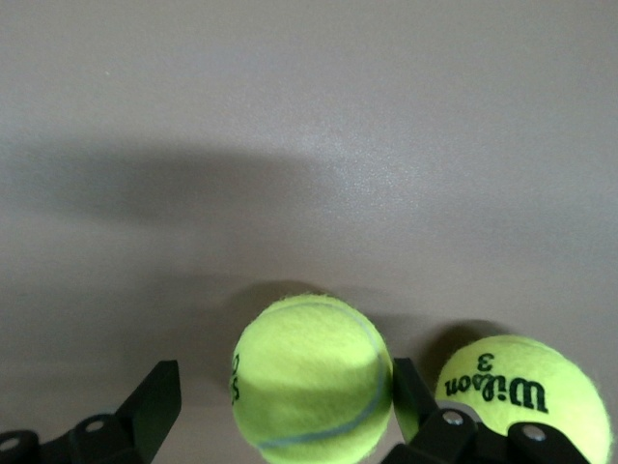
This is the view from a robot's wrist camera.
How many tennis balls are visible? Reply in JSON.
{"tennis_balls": 2}

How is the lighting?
The lighting is somewhat dim, with soft shadows across the grey surface.

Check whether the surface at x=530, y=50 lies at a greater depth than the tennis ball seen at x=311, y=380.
yes

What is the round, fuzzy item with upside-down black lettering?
A Wilson tennis ball

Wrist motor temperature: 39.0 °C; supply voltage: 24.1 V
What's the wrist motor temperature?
The wrist motor temperature is 39.0 °C.

